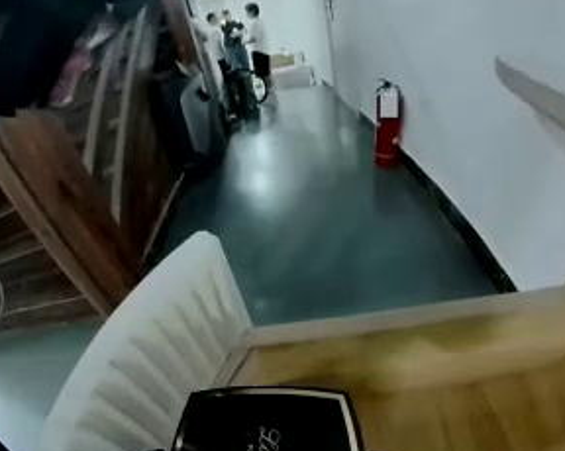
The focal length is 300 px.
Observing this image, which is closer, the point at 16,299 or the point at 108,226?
the point at 108,226

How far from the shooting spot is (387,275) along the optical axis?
1.086 metres

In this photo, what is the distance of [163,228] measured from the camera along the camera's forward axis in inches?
57.27

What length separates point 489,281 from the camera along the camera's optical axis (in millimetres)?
949

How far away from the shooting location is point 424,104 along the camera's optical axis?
1386 mm

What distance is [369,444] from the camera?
0.599 feet

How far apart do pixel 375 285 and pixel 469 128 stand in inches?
27.27

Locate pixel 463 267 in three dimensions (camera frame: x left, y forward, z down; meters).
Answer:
(-0.704, 1.052, 0.129)

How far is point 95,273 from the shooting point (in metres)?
0.757

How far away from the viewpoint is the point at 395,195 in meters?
1.539

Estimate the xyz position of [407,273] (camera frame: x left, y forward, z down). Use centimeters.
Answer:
(-47.7, 107.9, 16.6)

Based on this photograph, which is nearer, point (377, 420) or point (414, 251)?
point (377, 420)

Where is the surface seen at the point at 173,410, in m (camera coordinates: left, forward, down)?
(0.054, 0.117, 0.088)

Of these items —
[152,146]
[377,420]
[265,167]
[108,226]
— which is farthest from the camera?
[265,167]

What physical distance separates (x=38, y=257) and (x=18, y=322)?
34.1cm

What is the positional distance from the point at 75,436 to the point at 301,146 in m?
2.334

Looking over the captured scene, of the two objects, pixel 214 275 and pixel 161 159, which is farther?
pixel 161 159

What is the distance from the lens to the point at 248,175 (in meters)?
1.984

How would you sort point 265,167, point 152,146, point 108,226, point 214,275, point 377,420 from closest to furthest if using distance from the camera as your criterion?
point 214,275, point 377,420, point 108,226, point 152,146, point 265,167

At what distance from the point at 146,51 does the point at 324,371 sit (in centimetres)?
215.7

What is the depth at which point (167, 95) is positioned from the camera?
5.587 ft

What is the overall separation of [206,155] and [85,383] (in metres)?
2.078

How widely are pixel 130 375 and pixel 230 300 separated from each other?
0.244 feet
